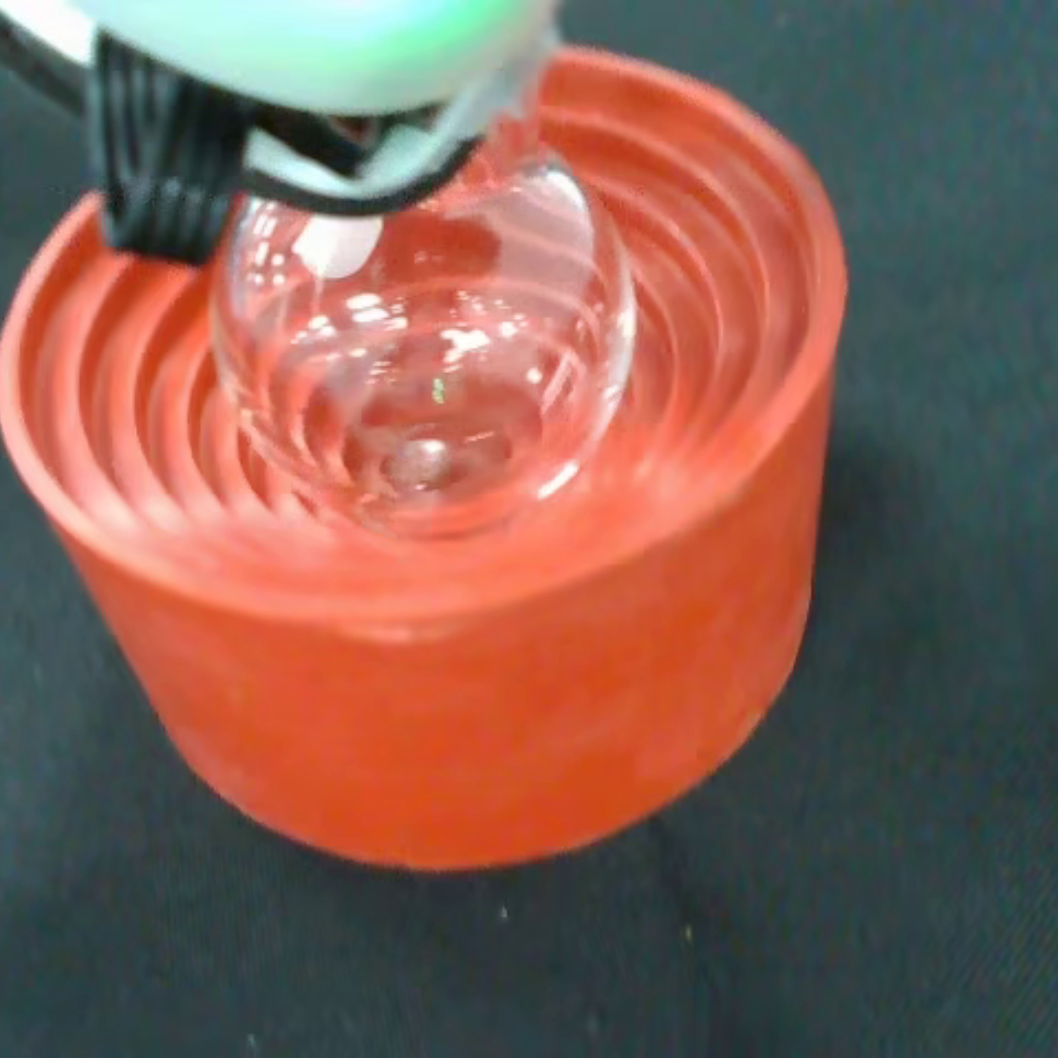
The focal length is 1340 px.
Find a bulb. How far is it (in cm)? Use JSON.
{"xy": [424, 362], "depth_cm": 15.0}
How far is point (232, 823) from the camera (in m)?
0.17
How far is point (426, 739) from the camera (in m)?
0.14
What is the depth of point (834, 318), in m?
0.14
